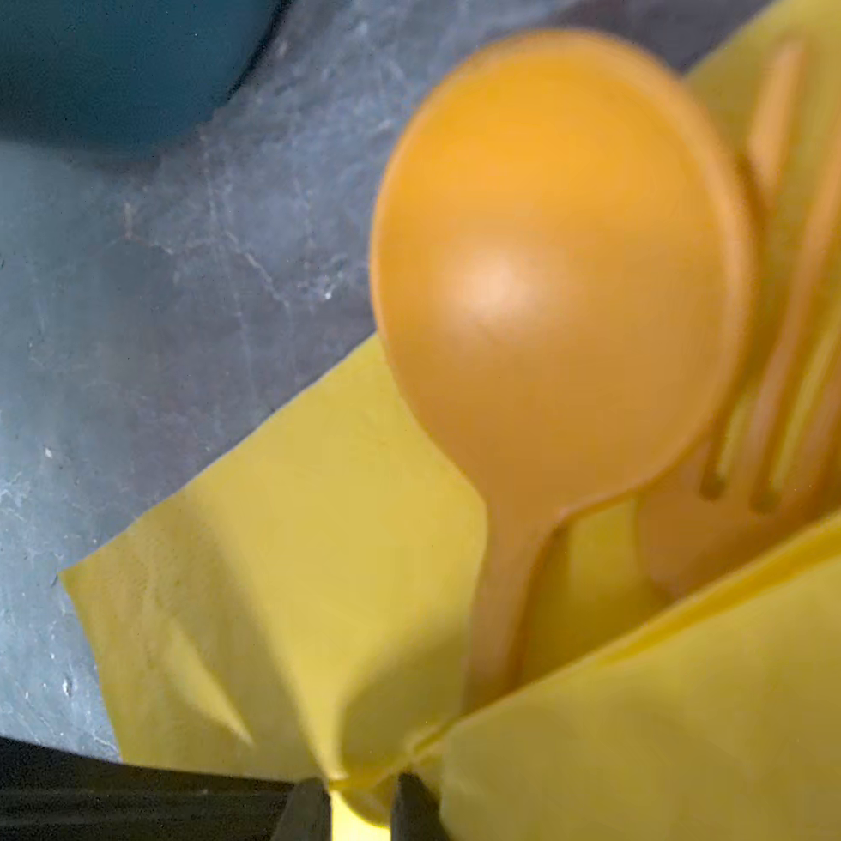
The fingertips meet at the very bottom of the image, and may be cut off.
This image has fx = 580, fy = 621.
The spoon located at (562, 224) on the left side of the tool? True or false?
False
